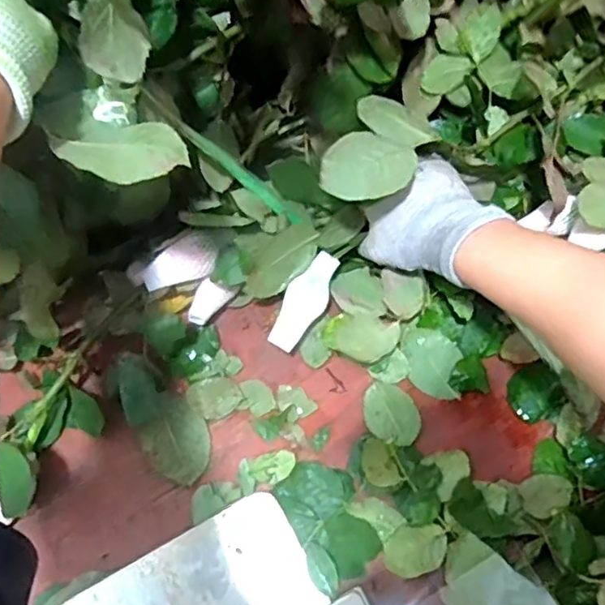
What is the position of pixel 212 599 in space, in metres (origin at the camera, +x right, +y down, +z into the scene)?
(-0.061, 0.202, 0.410)

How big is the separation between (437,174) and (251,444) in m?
0.249

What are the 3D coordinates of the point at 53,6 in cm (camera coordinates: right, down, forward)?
(-13.4, -16.0, 33.2)

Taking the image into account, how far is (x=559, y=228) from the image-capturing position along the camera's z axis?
48.6cm

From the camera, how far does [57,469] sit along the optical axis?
46.7 cm

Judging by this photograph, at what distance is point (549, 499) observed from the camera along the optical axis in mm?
433

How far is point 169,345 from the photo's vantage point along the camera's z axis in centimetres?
45.6

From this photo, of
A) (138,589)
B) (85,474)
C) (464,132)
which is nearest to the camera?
(138,589)

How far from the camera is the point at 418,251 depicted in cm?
44.1

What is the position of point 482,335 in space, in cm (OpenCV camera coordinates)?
(14.3, 2.6, 48.7)

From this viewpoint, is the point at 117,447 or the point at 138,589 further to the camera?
the point at 117,447

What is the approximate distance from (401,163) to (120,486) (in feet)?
1.030

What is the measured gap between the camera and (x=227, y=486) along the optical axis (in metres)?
0.452

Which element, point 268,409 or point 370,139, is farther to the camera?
point 268,409

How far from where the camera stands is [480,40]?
1.647 feet

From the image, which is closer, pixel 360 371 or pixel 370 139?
pixel 370 139

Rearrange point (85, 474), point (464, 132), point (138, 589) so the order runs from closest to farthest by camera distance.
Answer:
point (138, 589), point (85, 474), point (464, 132)

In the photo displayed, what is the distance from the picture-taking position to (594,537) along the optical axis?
0.418 meters

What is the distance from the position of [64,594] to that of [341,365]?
0.264m

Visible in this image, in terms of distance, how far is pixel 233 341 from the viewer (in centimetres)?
50.5

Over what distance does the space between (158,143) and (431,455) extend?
29.6cm

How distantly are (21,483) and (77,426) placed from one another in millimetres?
80

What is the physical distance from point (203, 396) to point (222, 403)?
0.016 metres
